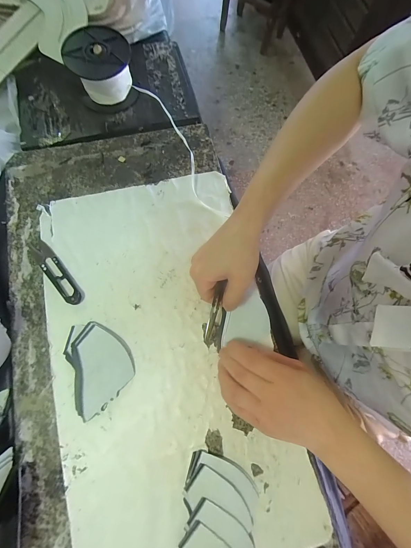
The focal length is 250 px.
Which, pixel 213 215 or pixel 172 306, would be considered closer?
pixel 172 306

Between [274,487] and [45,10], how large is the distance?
733 millimetres

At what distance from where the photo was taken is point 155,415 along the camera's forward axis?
27.7 centimetres

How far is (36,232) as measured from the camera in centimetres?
33.2

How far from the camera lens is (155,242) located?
33.4cm

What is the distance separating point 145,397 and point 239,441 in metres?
0.11

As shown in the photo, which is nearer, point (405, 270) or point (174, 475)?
point (405, 270)

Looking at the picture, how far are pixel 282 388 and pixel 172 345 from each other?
0.427ft

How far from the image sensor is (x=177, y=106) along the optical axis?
16.34 inches

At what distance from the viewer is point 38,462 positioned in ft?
0.85

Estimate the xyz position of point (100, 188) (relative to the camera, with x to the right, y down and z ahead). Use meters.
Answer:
(-0.150, -0.122, 0.355)

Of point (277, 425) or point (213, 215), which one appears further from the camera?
point (213, 215)

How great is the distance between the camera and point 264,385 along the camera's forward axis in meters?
0.24

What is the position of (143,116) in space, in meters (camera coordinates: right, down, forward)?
(-0.101, -0.258, 0.408)

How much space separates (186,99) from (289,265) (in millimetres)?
344

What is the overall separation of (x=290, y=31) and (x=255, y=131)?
3.931 ft

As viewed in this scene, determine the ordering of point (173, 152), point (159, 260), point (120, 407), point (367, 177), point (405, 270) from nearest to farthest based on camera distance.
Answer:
1. point (405, 270)
2. point (120, 407)
3. point (159, 260)
4. point (173, 152)
5. point (367, 177)

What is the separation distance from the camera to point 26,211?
13.44 inches

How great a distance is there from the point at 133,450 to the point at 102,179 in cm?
34.6

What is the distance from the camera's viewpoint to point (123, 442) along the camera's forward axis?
268 mm

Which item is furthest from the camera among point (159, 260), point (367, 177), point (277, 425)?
point (367, 177)

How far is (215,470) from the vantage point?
258mm

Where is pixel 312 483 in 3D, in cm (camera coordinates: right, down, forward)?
(11.3, 22.2, 26.4)
